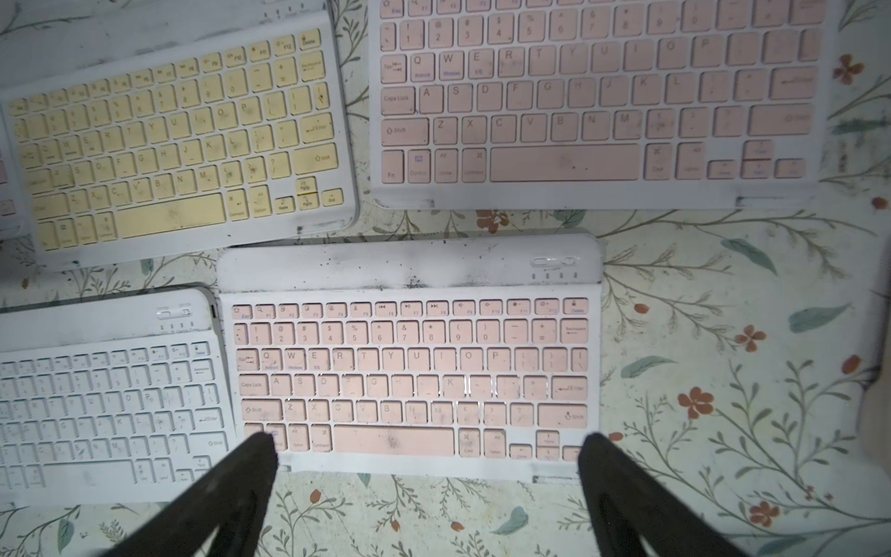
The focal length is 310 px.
The distance separating the pink keypad at pixel (410, 371) from the fingertips is 117 mm.
